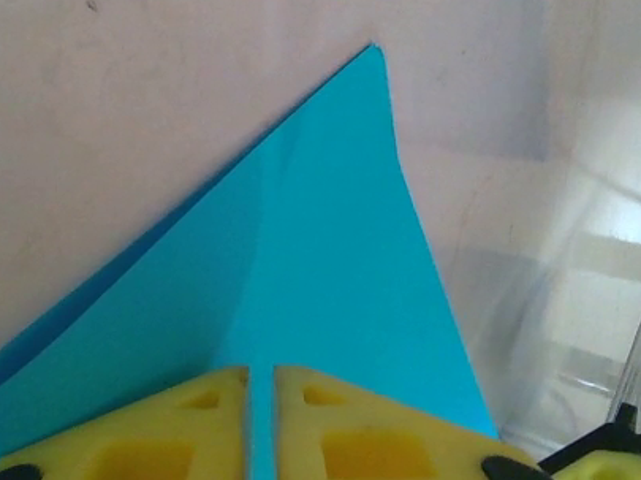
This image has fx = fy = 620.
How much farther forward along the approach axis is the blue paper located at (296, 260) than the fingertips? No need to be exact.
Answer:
1 inch
